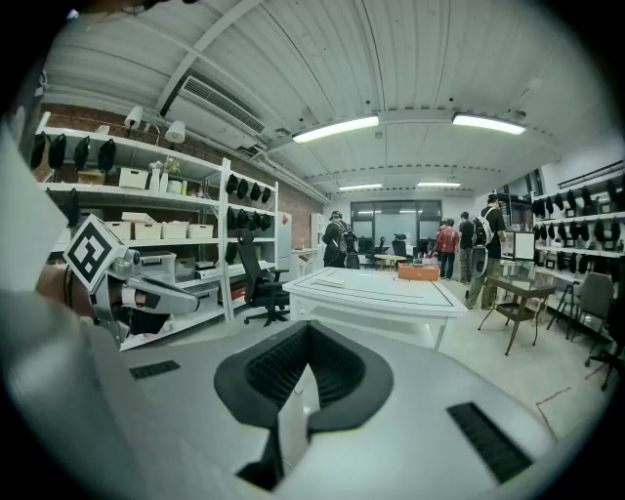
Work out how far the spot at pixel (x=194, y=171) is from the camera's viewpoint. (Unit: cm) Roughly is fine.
140 centimeters.
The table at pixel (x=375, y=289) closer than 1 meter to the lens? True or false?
True.
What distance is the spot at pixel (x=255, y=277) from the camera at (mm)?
1473 millimeters.
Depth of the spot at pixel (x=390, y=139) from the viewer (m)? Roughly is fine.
2.22 meters.
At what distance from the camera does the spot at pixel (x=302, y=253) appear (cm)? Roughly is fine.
354 centimeters.
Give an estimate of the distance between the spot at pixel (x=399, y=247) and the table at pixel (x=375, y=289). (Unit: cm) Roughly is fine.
289 centimeters.
